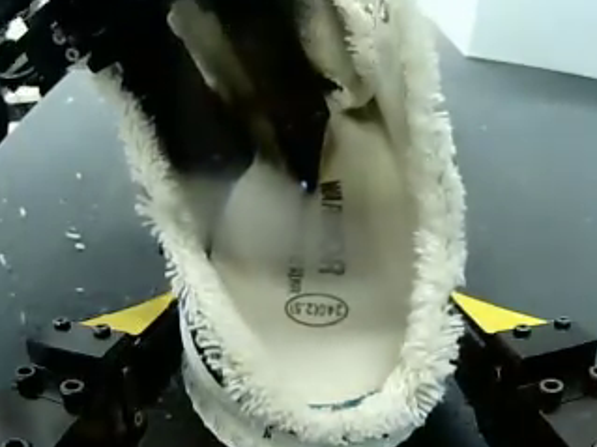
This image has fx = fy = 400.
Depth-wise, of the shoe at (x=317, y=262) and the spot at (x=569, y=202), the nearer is the shoe at (x=317, y=262).
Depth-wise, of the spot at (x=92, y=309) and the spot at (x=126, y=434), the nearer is the spot at (x=126, y=434).
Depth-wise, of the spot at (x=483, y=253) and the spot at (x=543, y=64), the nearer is the spot at (x=483, y=253).
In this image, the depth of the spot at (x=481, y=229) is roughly 164 mm.
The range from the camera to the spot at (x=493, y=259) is 152 mm.
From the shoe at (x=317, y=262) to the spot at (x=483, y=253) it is 79 mm.
